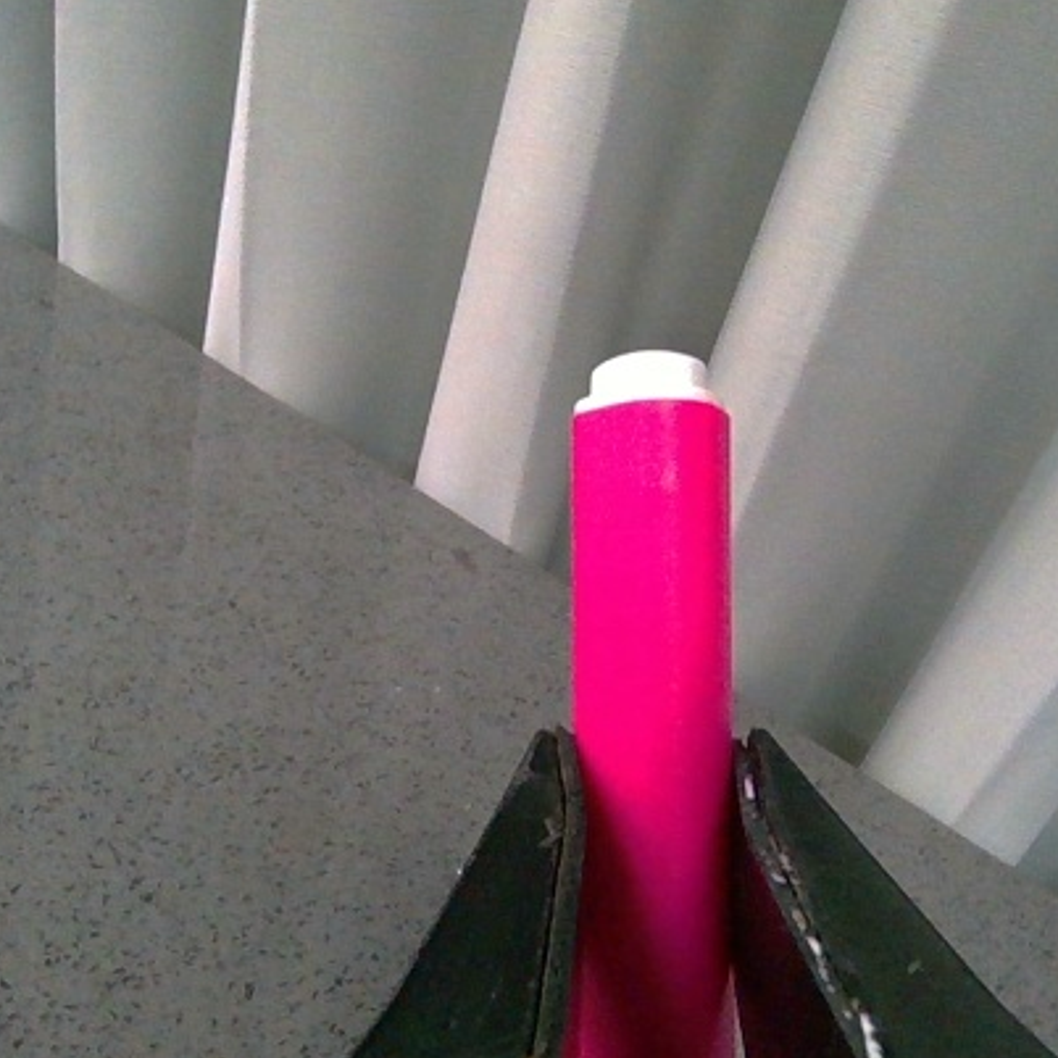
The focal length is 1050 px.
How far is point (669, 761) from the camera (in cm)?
8.7
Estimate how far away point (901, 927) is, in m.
0.072
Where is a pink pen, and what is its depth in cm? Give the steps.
Position in the image: (648, 1046)
Edges: (580, 751), (730, 751)
Size in the image = 730 - 580 = 150 px
Physical size ~ 1.3 cm
Depth = focal length * physical size / size in the image = 1050 * 1.3 / 150 = 9.1 cm
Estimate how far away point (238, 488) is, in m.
0.470
